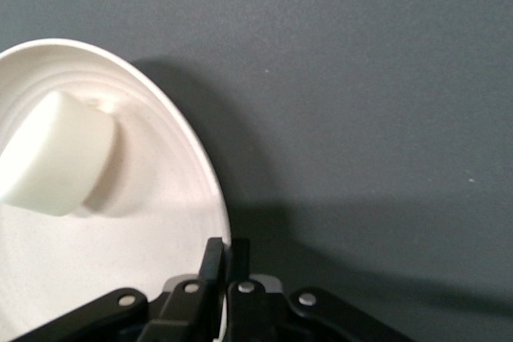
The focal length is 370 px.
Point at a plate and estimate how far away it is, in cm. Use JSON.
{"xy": [22, 286], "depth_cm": 21.1}
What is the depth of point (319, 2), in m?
0.151
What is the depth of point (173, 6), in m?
0.188
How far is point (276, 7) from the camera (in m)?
0.161
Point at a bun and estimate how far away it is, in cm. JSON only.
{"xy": [56, 154], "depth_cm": 16.2}
